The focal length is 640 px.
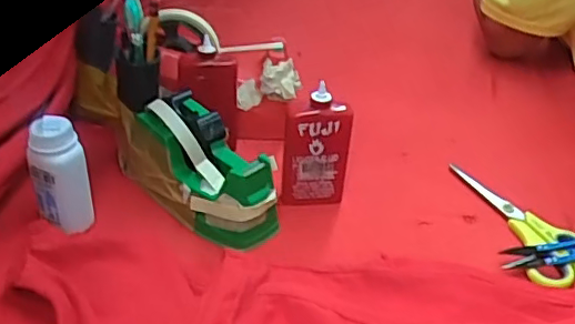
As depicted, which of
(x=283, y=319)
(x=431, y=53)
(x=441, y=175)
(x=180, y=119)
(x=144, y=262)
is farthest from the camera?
(x=431, y=53)

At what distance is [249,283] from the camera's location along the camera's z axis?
46.2cm

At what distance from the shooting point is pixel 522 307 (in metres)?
0.463

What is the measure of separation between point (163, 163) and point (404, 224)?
22.2cm

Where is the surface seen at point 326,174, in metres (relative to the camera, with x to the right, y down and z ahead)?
(0.035, 0.011, 0.572)

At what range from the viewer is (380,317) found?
438mm

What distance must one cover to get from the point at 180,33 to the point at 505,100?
1.297 feet

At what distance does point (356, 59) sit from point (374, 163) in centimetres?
39.2

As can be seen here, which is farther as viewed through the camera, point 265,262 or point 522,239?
point 522,239

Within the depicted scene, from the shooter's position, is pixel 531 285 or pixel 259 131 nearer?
pixel 531 285

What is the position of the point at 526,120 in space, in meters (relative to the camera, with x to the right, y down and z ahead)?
(0.278, -0.048, 0.740)

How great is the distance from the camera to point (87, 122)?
68.7cm

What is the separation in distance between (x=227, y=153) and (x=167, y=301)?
168mm

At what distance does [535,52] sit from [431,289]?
1.664 feet

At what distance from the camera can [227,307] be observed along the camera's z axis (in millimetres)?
443

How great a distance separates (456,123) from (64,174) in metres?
0.437

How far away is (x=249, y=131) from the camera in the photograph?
66.2cm

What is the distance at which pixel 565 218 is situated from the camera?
614mm

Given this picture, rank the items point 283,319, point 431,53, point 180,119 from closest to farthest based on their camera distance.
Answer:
1. point 283,319
2. point 180,119
3. point 431,53

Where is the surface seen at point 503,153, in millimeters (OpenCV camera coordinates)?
(232, -9, 686)

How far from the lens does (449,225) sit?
1.899 feet

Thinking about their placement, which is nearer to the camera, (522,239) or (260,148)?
(522,239)

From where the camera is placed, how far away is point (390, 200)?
0.605m
